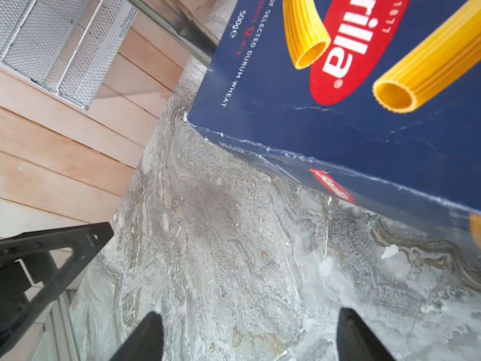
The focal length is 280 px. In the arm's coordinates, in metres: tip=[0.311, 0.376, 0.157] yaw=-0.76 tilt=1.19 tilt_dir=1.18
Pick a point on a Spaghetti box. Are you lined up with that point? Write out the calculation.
Spaghetti box: pixel (436, 72)
Spot straight below the gripper: (385, 341)
Gap right in the picture: about 0.079 m
Gap up in the picture: about 0.064 m
Picture right, in the arm's axes = (cos(yaw), sin(yaw)) = (cos(-0.76), sin(-0.76)) = (0.725, -0.689)
Picture up, in the arm's axes = (-sin(yaw), cos(yaw)) = (0.689, 0.725)
Move = gap right * picture right + gap up * picture up = 0.079 * (0.725, -0.689) + 0.064 * (0.689, 0.725) = (0.101, -0.008) m
Target = tip + move = (0.311, 0.376) + (0.101, -0.008) = (0.412, 0.368) m
Length of the move = sqrt(0.101^2 + (-0.008)^2) = 0.101 m
Lined up (within 0.02 m)? 0.101 >= 0.02, so no
